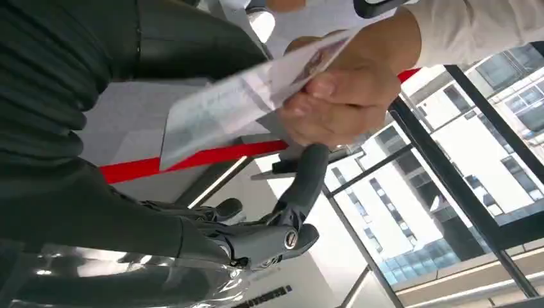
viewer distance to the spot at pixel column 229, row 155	1001 millimeters.
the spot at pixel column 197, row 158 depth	934 millimeters.
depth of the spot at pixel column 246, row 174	2954 millimeters.
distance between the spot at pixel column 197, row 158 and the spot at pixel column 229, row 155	119 millimeters.
